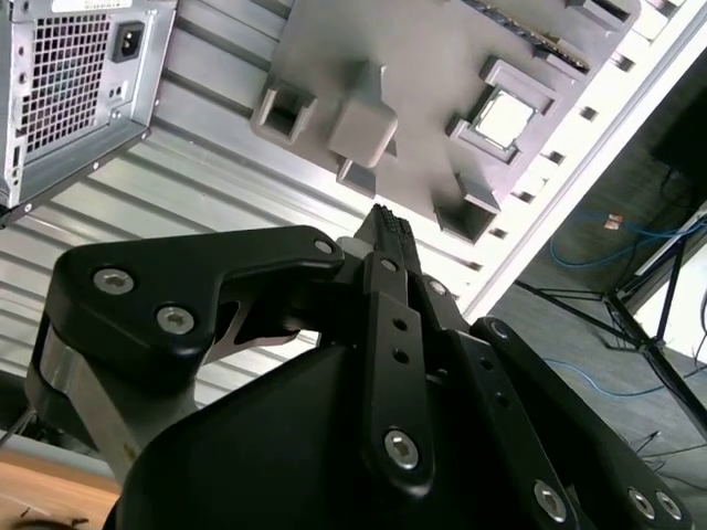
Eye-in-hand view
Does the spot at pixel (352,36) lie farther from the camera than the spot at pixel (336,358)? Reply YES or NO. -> YES
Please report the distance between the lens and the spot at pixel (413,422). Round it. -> Approximately 7 centimeters.
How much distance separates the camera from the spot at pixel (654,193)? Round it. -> Roughly 127 centimeters from the viewpoint.
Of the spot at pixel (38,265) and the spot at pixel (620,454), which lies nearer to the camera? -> The spot at pixel (620,454), by the look of it.
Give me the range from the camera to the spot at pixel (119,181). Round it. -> The depth is 39 centimeters.
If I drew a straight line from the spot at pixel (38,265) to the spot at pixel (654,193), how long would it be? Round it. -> It's about 148 centimeters.
